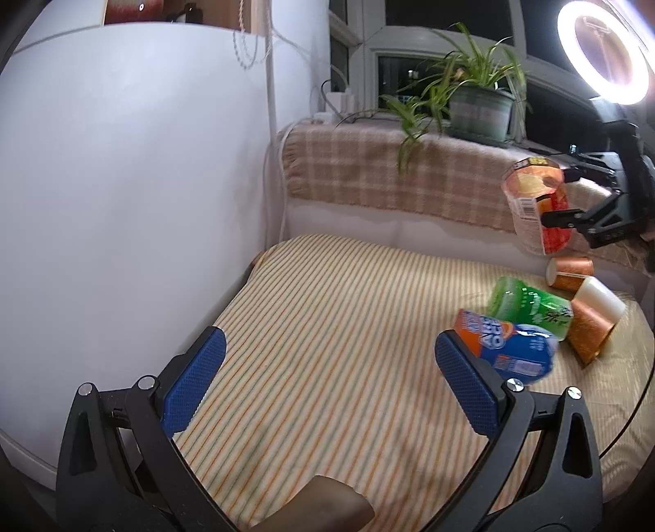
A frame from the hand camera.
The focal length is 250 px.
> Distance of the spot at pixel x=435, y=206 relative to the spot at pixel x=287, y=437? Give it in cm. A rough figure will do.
39 cm
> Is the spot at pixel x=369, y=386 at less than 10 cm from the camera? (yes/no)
no
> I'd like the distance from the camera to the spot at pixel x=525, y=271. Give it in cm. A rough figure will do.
37 cm
